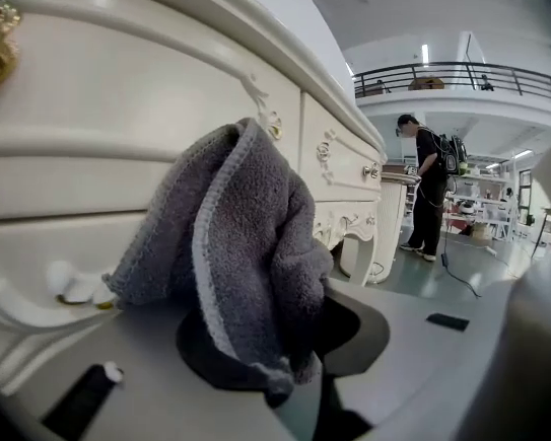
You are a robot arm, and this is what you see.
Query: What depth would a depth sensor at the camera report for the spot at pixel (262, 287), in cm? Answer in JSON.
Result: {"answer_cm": 7.7}
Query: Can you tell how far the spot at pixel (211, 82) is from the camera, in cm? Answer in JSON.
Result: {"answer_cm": 6.3}
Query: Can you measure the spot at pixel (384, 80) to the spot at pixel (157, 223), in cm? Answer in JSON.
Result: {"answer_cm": 496.8}
